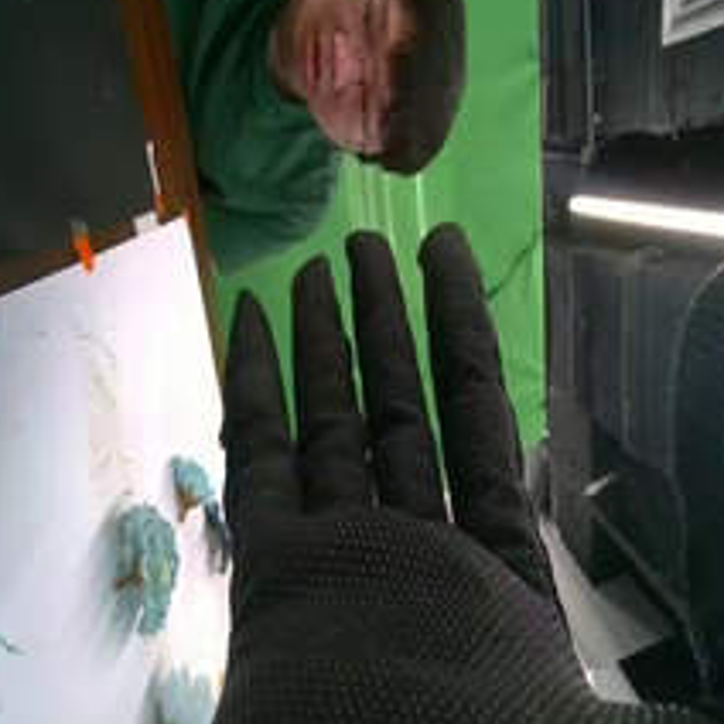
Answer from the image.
| range to the smaller bloom seen at (189,483) | 309 millimetres. |
| pixel of the ruffled bluish flower | (148,565) |
